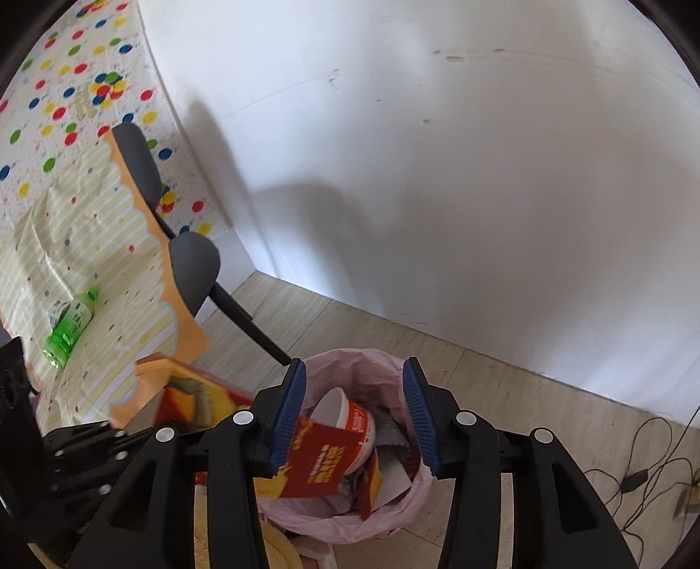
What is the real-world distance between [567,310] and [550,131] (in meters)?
0.320

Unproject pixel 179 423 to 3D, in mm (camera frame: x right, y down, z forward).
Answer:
(-106, 84, 126)

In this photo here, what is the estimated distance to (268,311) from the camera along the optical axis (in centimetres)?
96.3

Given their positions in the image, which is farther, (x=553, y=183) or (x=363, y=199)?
(x=363, y=199)

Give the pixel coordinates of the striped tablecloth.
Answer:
(108,263)

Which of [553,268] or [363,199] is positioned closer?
[553,268]

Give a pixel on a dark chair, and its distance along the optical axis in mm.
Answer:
(191, 263), 344 mm

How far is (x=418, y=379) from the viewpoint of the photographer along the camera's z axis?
10.0cm

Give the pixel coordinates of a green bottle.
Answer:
(70, 327)

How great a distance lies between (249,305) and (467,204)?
881 millimetres

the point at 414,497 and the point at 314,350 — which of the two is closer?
the point at 414,497

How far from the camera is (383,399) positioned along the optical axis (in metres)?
0.411

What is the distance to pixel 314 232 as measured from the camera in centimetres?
70.3

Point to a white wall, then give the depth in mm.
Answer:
[438, 175], 385 mm

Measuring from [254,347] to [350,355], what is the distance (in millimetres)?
573

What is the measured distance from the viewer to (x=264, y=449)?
0.065m

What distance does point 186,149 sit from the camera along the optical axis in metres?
0.760

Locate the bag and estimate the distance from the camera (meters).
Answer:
(350,364), 0.394 meters

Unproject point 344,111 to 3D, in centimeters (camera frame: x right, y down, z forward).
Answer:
(-1.0, -29.5, 39.3)

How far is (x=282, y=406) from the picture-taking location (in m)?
0.084

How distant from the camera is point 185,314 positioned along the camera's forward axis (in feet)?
0.951

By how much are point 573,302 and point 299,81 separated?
2.078 feet
